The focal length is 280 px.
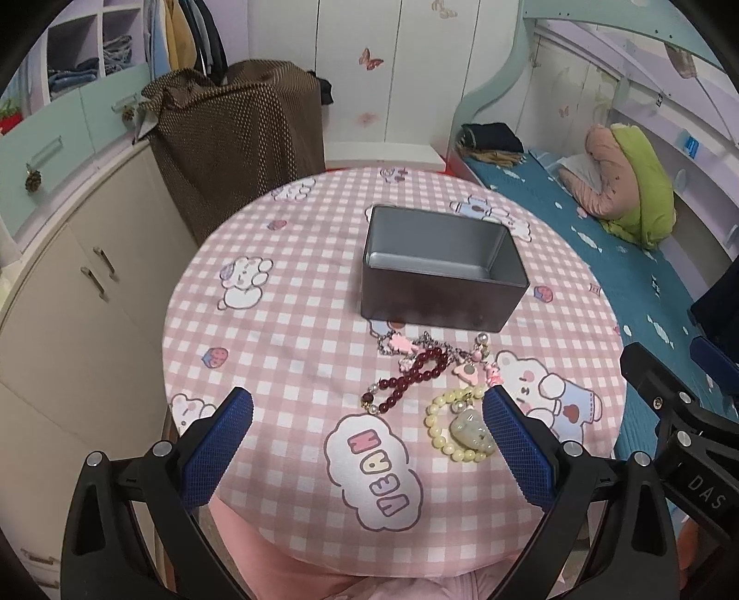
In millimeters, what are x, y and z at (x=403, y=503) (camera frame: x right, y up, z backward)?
(23, -139, -170)

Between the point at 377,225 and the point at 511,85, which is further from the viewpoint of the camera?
the point at 511,85

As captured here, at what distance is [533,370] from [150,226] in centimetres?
103.4

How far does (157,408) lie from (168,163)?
0.818 meters

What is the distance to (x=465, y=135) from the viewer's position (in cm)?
124.5

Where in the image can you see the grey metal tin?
(441, 273)

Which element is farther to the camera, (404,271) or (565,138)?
(565,138)

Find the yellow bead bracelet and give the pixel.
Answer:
(455, 432)

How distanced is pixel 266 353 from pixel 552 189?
1553 mm

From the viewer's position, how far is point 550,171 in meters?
1.314

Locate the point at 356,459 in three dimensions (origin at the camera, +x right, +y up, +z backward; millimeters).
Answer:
(-11, -111, -190)

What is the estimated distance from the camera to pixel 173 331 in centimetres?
24.7

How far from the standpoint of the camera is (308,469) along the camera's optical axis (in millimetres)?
183

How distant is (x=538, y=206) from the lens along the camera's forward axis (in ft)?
3.375

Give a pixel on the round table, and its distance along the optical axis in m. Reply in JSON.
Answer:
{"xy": [287, 286], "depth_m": 0.293}

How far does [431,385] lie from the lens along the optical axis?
233mm

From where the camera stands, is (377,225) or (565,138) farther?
(565,138)

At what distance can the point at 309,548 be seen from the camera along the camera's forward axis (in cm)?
14.4

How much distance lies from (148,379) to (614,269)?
1.701m

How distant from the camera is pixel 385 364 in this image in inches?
9.58
